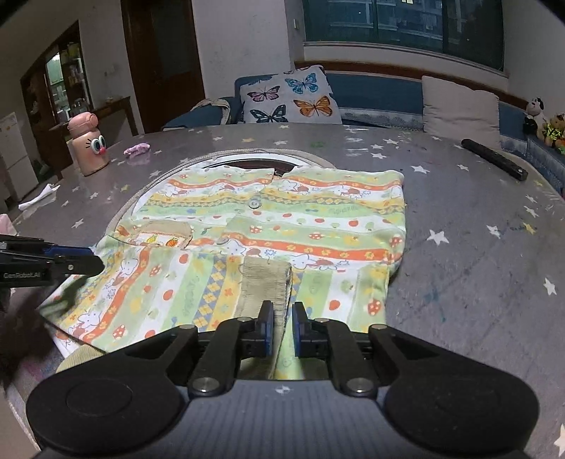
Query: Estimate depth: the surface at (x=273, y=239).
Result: I'd estimate 24.4 centimeters.
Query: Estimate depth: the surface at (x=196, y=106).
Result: I'd estimate 162.1 centimeters.
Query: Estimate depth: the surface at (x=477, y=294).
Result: I'd estimate 17.1 centimeters.
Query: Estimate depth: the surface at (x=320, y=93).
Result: I'd estimate 145.6 centimeters.
